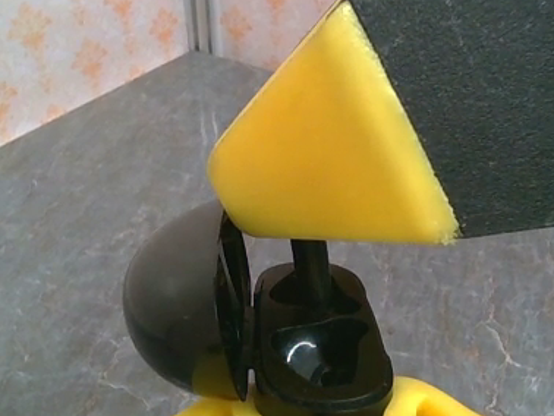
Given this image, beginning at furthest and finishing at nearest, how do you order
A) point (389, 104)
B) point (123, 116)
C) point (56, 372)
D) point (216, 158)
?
1. point (123, 116)
2. point (56, 372)
3. point (216, 158)
4. point (389, 104)

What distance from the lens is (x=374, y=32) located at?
71 mm

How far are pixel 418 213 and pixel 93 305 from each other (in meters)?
0.424

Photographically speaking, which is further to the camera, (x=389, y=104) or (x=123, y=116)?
(x=123, y=116)

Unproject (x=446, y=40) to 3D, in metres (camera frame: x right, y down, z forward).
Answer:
(0.021, -0.021, 0.071)

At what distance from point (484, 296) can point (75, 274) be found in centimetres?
33.8

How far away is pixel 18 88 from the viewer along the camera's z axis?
26.76 inches

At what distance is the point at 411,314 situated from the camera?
0.449 metres

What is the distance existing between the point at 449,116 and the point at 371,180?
0.013 m

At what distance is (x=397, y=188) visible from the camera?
0.075 metres

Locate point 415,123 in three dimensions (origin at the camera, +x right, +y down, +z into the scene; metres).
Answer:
(0.018, -0.011, 0.073)

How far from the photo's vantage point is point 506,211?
7.5 cm

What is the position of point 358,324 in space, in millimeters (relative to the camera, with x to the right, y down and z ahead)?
(13, 18, 90)

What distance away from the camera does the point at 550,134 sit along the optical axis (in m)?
0.073

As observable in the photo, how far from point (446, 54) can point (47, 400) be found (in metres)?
0.392

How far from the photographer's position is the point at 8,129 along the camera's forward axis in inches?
26.93

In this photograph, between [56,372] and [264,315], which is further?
[56,372]

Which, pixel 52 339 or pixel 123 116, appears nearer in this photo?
pixel 52 339

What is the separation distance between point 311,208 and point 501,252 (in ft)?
1.531

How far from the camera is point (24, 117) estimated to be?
0.699 meters

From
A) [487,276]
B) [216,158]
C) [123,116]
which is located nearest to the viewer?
[216,158]

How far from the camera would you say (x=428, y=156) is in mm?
74
